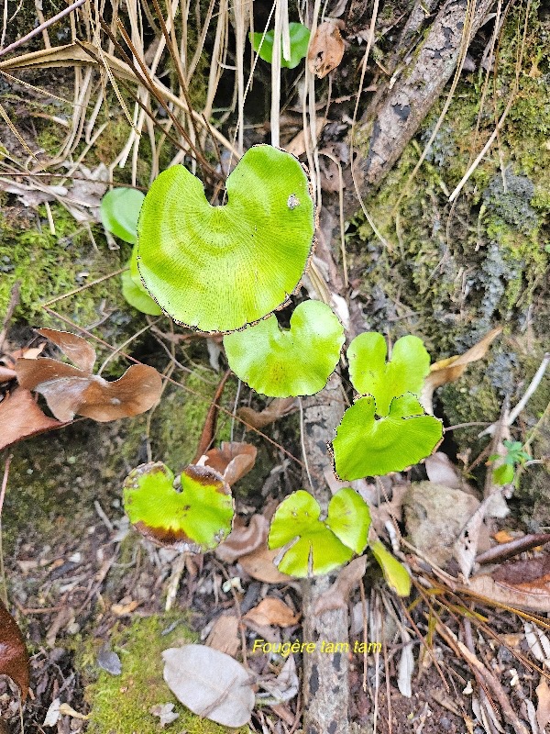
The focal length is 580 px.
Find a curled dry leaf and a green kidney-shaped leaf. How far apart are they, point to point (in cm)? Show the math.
Curled dry leaf: pixel (87, 384), depth ≈ 20.8 cm
Green kidney-shaped leaf: pixel (227, 242), depth ≈ 18.4 cm
Offset across the image ≈ 7.0 cm
Depth offset = 20.8 - 18.4 = 2.4 cm
Total distance = sqrt(offset across the image^2 + depth offset^2) = sqrt(7.0^2 + 2.4^2) = 7.4 cm
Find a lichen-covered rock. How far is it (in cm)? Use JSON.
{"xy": [436, 517], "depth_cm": 23.6}
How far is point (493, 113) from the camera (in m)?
0.23
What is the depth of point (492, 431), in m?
0.25
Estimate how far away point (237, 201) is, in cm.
18.2
